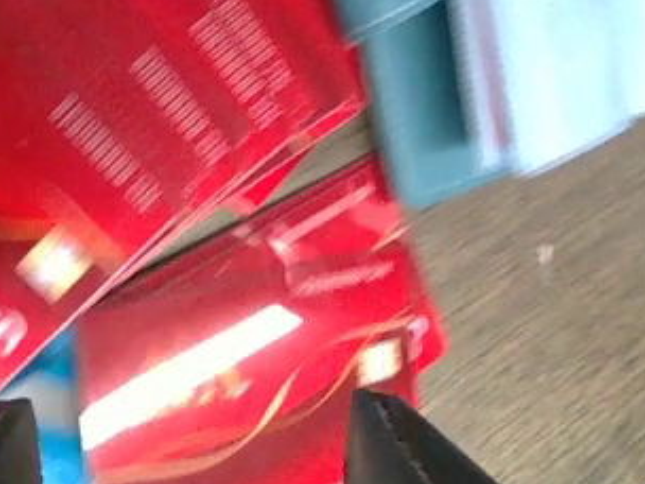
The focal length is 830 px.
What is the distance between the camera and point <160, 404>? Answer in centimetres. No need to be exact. 18cm
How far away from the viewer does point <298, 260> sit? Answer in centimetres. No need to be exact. 20cm
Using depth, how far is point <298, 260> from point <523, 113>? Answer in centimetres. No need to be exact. 6cm
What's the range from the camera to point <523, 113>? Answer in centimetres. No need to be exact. 20cm
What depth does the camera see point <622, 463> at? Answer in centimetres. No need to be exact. 27cm
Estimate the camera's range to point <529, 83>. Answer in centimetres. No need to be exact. 20cm
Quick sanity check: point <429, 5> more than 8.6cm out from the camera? yep
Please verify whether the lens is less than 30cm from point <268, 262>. yep
